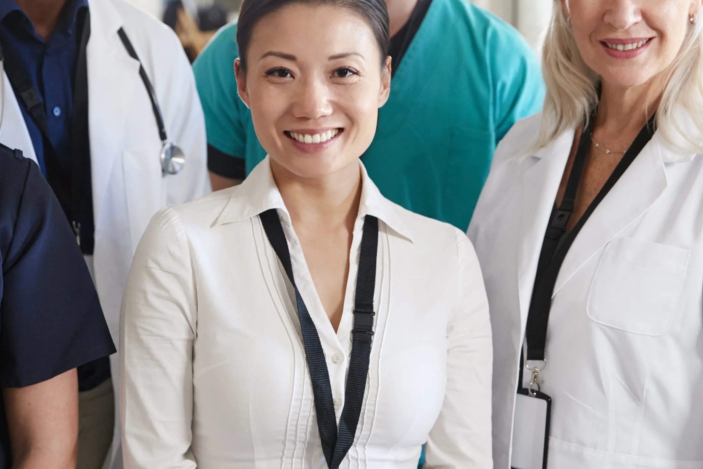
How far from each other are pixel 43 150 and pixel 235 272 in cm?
61

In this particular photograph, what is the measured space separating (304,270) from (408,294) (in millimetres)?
143

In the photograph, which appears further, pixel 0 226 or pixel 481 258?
pixel 481 258

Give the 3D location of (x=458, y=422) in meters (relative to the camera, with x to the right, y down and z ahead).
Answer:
(0.14, 0.25, 1.36)

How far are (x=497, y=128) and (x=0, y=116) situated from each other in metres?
0.98

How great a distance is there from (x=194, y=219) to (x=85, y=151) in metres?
0.50

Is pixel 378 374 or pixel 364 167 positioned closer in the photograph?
pixel 378 374

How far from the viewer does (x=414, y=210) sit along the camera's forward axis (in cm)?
203

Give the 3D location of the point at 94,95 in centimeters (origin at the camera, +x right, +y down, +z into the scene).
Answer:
(-46, -25, 173)

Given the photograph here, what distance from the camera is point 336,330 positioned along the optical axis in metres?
1.32

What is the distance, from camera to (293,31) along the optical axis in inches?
51.0

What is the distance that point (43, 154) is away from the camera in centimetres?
172

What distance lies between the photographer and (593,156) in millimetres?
1503

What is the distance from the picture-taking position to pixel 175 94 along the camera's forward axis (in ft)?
6.11

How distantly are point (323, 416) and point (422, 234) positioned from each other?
0.29m

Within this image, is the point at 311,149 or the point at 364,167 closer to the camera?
the point at 311,149

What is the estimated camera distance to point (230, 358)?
1.26m

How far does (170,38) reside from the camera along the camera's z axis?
189 centimetres

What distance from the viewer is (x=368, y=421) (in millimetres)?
1293

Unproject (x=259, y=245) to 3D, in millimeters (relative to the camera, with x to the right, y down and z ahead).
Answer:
(-122, 14, 1313)

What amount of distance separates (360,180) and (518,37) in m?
0.83
